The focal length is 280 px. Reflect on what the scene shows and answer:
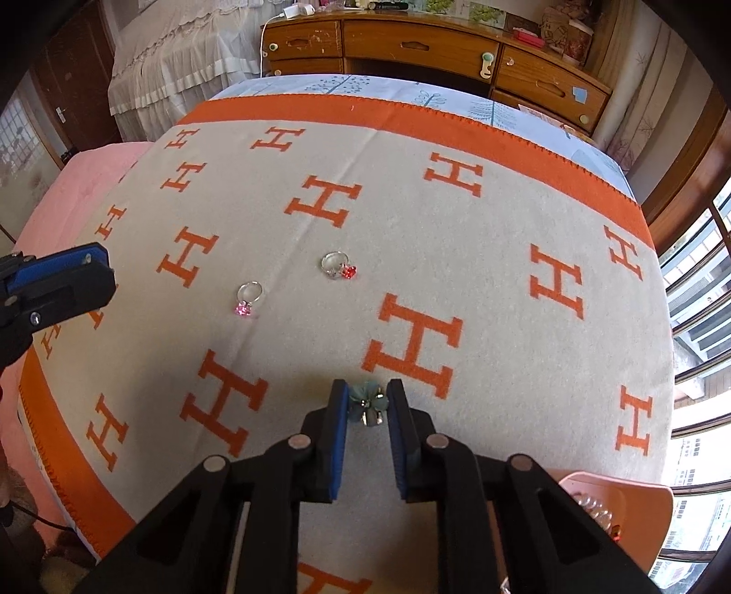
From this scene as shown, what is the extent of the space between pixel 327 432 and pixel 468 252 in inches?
5.35

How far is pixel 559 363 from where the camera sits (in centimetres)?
13.5

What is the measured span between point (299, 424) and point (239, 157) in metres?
0.242

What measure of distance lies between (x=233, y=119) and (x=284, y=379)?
33.1cm

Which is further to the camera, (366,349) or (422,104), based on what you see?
(422,104)

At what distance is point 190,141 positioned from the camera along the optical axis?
249 mm

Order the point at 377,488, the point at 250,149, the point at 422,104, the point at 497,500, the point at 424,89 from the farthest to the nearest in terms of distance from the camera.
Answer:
1. the point at 424,89
2. the point at 422,104
3. the point at 250,149
4. the point at 377,488
5. the point at 497,500

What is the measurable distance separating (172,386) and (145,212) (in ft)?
0.621

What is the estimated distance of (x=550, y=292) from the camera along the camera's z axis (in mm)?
153

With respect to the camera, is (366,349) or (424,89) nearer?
(366,349)

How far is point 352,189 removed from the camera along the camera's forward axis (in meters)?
0.190

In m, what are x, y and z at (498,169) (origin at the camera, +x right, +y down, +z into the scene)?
(0.116, -0.128, 0.202)

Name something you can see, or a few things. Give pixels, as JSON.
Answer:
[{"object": "peach tray", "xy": [640, 498]}, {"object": "pink-stone ring", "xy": [247, 299]}]

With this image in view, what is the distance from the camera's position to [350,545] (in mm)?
102

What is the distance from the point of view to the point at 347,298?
0.154 m

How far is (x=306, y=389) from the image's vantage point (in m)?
0.135

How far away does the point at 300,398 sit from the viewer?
5.23 inches

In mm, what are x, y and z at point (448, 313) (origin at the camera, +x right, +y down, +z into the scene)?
(45, -1, 150)
